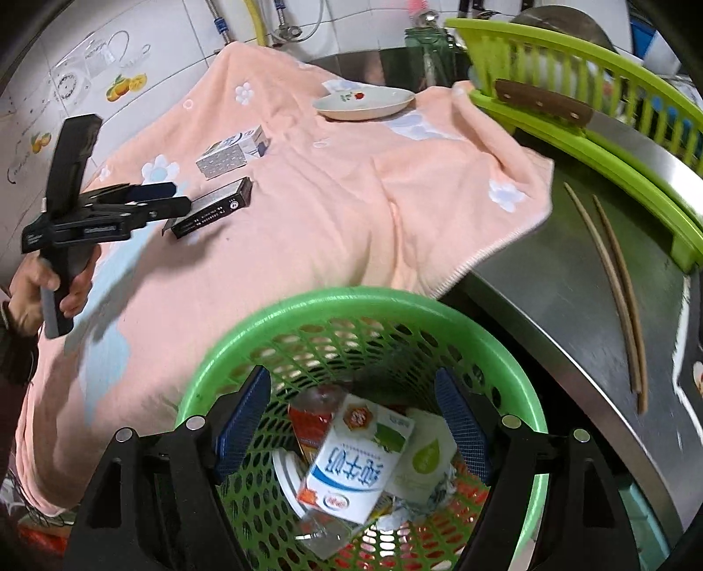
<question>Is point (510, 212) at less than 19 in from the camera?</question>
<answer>Yes.</answer>
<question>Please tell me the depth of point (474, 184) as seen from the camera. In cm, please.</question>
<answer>21.1</answer>
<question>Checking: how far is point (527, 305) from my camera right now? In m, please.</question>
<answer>0.153</answer>
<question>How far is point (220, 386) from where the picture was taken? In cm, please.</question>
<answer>18.5</answer>
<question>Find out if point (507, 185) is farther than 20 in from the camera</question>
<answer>No.</answer>
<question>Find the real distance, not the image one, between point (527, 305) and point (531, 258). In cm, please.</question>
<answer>4.6</answer>
